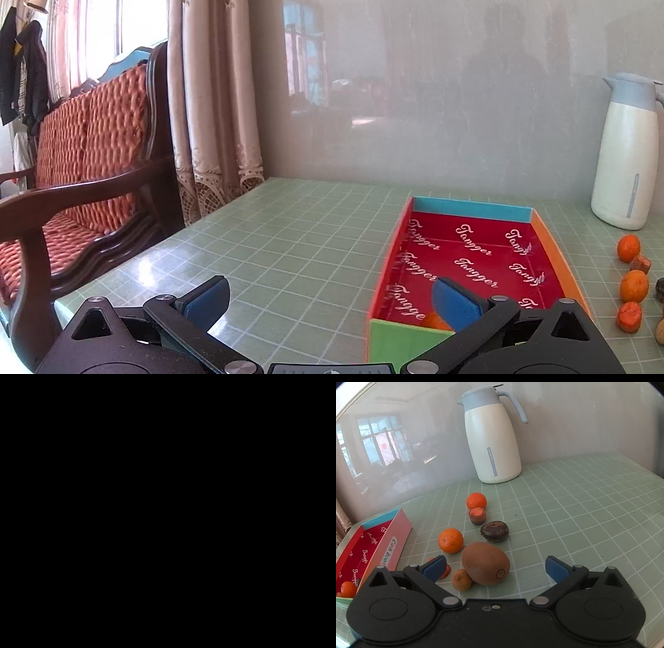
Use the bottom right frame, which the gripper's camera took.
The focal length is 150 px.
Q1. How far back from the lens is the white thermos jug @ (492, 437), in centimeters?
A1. 32.3 cm.

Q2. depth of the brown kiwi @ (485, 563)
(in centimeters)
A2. 14.9 cm.

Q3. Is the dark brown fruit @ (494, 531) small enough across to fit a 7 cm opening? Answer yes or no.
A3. Yes.

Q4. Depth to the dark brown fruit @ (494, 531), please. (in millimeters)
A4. 207 mm.

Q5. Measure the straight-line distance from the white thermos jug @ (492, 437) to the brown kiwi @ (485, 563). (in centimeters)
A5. 29.7 cm.

